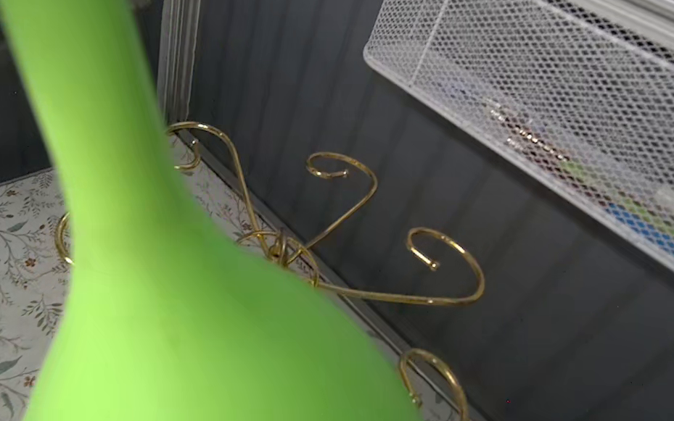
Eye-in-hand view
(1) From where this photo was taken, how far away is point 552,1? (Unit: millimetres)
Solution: Somewhere near 452 millimetres.
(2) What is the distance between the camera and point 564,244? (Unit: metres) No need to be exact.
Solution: It's about 0.56 metres away.
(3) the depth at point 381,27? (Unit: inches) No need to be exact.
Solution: The camera is 18 inches from point 381,27.
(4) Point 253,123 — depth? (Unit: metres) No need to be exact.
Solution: Around 0.81 metres.
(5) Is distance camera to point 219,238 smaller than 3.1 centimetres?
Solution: nope
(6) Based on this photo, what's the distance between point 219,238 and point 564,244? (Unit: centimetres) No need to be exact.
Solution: approx 55 centimetres
